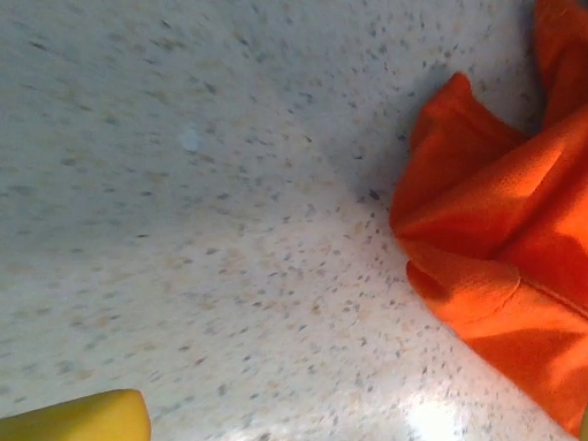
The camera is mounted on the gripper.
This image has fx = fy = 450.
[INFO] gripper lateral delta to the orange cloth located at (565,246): Right: 8 centimeters
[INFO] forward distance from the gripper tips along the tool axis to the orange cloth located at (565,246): 9 centimeters
